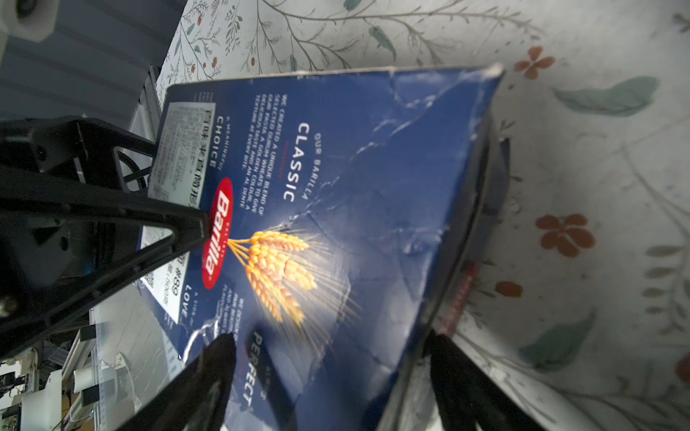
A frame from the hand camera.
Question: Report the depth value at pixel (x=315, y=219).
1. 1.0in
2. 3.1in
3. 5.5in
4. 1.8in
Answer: 2

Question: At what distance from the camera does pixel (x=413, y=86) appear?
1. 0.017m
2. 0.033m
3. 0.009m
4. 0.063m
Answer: 4

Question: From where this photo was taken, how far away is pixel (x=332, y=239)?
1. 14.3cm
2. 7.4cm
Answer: 2

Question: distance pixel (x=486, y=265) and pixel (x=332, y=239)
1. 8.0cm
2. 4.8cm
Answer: 1

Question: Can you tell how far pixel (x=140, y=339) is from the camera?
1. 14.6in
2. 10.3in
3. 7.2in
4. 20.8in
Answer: 1

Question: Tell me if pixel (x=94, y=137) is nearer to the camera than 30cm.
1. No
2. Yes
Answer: 2

